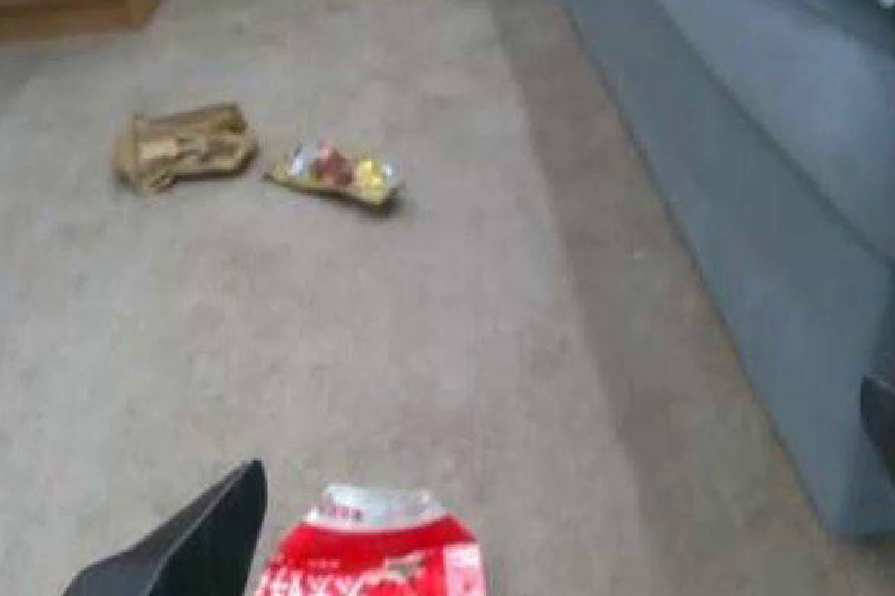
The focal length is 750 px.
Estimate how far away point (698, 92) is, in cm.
69.0
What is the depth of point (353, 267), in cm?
80.1
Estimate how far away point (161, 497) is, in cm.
58.4
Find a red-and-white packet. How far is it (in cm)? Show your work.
Position in the image: (373, 592)
Edge pixels: (261, 582), (486, 586)
Span in the image = √((486 - 261)² + (586 - 582)²) = 225 px
Physical span ≈ 15.0 cm
Distance from the camera = focal length × physical span / span in the image = 750 × 15.0 / 225 = 50.0 cm
